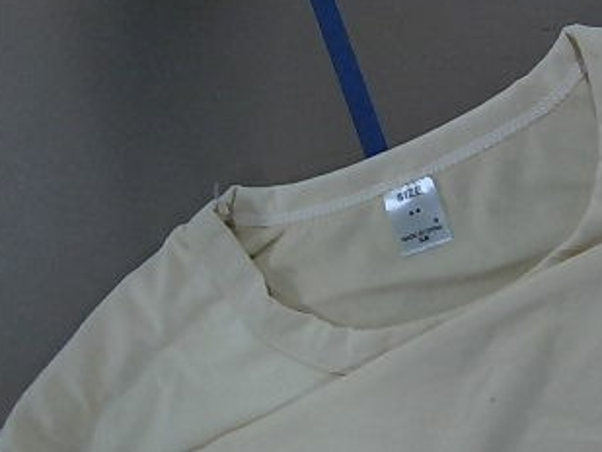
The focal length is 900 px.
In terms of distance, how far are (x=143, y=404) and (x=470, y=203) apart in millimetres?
163

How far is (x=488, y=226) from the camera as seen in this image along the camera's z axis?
0.326 m

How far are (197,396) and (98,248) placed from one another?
8.2cm

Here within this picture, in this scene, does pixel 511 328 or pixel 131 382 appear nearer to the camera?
pixel 511 328

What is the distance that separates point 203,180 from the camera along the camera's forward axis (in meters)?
0.389

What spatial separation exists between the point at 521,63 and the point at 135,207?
0.179m

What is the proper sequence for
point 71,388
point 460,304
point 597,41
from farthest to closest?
point 71,388, point 460,304, point 597,41

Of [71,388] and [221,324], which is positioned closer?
[221,324]

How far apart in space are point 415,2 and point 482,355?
13.9 cm

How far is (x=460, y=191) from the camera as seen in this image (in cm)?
33.2

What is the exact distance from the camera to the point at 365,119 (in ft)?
1.164

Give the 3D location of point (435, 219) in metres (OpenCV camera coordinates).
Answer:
(0.050, -0.002, 0.336)

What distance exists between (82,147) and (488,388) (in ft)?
0.702

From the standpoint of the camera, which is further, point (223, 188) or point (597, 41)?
point (223, 188)

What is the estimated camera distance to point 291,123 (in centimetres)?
37.0

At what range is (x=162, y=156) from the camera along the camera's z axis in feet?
1.311

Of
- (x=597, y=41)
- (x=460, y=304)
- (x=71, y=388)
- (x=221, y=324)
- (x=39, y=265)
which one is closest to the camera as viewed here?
(x=597, y=41)

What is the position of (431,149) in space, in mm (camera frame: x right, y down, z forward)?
(49, -29, 339)

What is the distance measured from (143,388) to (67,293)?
0.194 ft

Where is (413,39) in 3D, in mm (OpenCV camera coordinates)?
(44, -73, 347)

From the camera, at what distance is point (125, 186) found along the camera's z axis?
1.337ft

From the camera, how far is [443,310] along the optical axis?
333 millimetres

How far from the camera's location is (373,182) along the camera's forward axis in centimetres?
34.9
